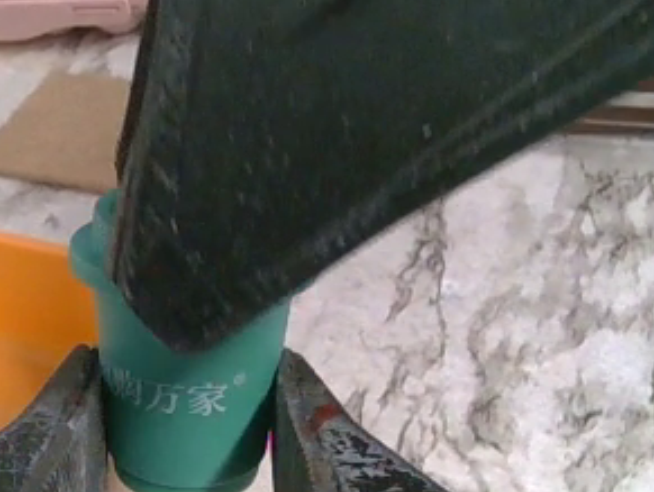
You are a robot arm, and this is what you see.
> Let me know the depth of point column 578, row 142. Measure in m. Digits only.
0.483
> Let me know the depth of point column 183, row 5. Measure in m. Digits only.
0.085
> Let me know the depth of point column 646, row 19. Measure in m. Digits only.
0.088
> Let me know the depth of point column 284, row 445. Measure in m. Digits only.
0.112
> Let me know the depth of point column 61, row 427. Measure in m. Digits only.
0.101
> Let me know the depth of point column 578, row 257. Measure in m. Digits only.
0.424
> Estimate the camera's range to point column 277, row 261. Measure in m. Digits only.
0.094
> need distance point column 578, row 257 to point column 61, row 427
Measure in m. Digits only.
0.355
